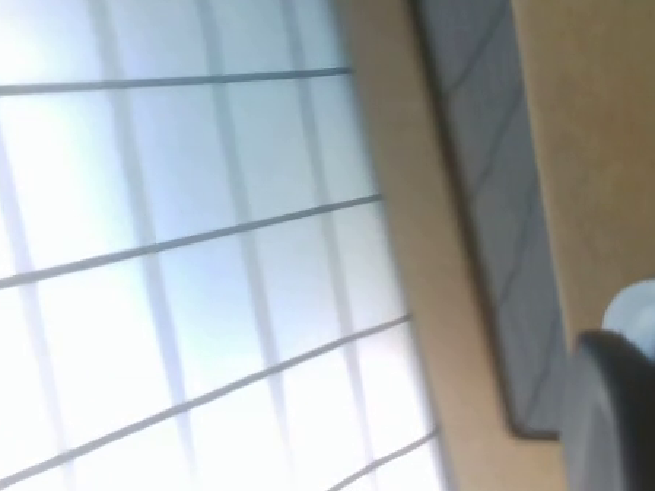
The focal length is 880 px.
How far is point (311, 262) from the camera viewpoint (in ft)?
1.021

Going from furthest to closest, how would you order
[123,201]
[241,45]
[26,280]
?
[241,45] → [123,201] → [26,280]

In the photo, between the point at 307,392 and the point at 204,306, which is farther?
the point at 307,392

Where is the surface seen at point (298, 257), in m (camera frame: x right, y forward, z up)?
(-0.010, 0.307, -0.004)

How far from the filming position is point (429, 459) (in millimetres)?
353

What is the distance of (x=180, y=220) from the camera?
0.270m

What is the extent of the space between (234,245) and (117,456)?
7.6 cm

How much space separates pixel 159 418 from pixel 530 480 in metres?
0.149

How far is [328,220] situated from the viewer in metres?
0.319

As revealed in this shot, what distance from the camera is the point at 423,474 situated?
1.146 feet

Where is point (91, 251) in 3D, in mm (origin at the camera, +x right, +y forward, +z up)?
(-66, 246, -2)

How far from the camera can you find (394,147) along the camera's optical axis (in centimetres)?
32.2

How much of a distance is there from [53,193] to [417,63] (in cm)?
13.6

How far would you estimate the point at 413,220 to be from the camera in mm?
328

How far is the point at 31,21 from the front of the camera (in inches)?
9.32

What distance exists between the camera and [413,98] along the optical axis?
0.312 metres

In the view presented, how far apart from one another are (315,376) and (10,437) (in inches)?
4.45

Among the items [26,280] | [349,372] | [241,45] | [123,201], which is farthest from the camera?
[349,372]

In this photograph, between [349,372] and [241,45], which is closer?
[241,45]

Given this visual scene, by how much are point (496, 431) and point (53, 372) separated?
0.568 feet

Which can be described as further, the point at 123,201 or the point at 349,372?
the point at 349,372

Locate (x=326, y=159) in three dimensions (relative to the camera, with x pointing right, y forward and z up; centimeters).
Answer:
(-0.1, 32.1, 3.2)

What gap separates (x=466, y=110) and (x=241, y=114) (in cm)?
7.8
